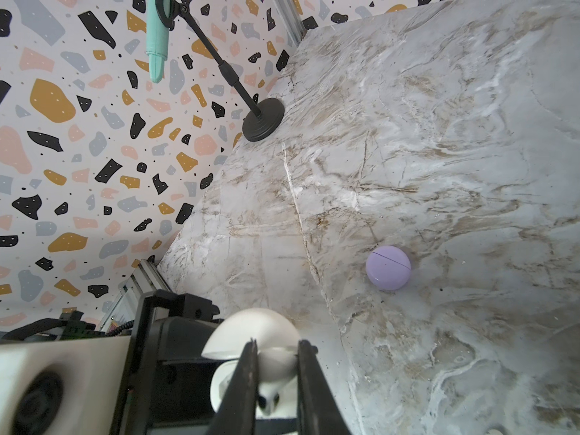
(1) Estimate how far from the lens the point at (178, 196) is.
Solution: Close to 61.7 cm.
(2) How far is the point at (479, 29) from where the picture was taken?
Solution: Close to 40.0 cm.
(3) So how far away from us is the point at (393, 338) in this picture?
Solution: Its depth is about 27.7 cm.
